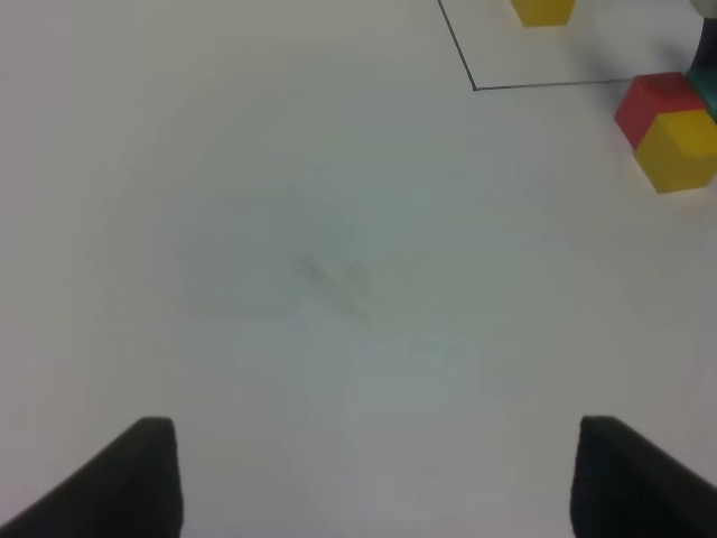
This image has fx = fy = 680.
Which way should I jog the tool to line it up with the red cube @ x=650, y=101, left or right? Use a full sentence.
With respect to the fingers, the red cube @ x=650, y=101 is located on the right.
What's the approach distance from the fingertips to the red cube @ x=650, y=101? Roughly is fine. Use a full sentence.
In the gripper's forward direction, the gap from the tips to the red cube @ x=650, y=101 measures 34 centimetres.
